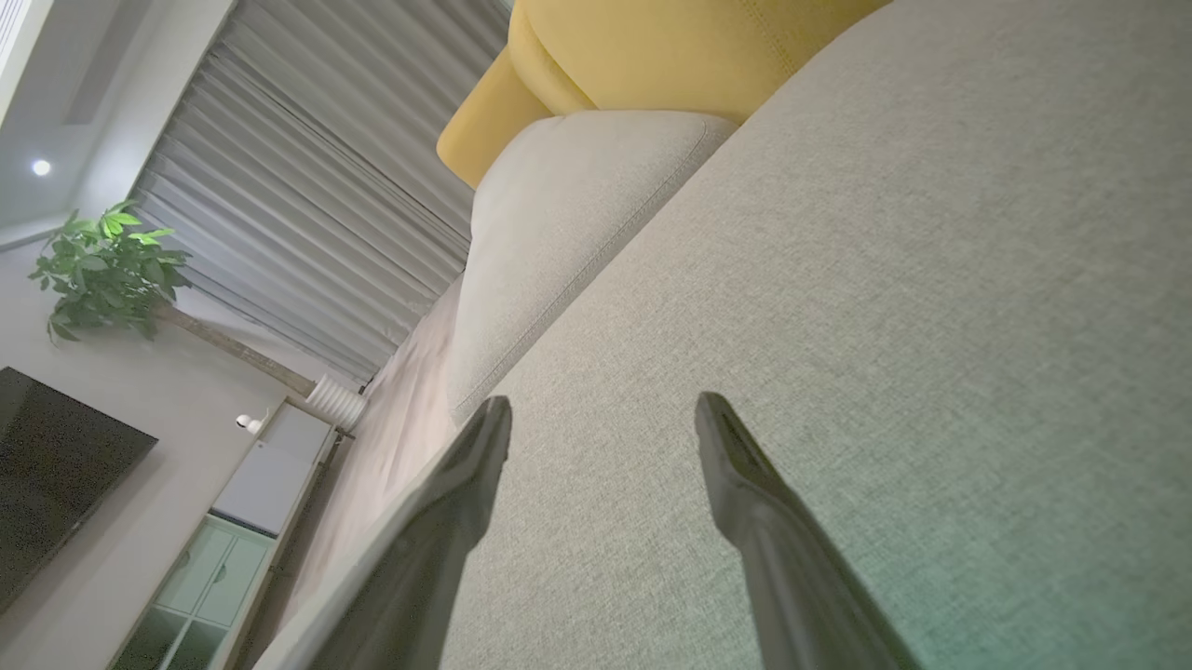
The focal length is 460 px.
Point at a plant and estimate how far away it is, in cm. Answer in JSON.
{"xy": [101, 269], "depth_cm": 240.9}
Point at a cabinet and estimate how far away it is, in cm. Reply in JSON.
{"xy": [243, 520], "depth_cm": 209.2}
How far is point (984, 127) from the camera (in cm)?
18.4
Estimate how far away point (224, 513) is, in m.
2.057
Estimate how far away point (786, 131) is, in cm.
30.4
